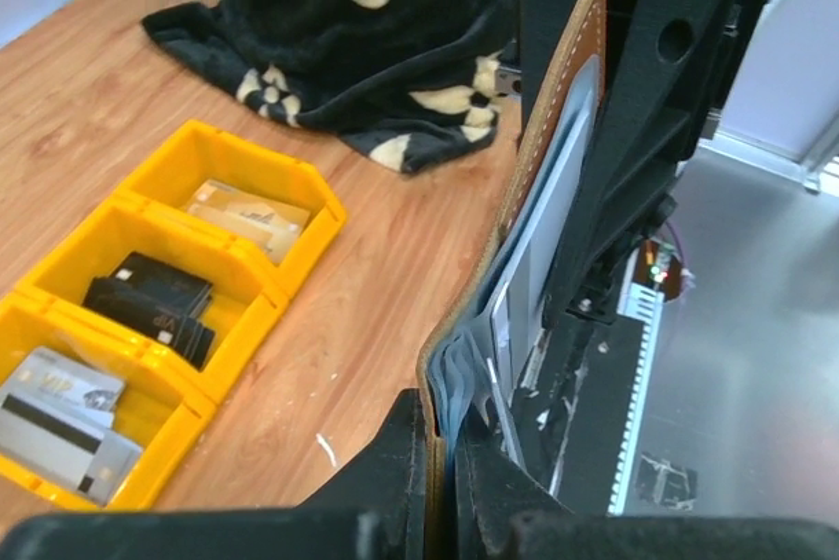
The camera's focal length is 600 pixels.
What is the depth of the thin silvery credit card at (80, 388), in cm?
49.0
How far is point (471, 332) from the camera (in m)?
0.11
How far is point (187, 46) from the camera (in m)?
0.74
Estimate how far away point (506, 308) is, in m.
0.12
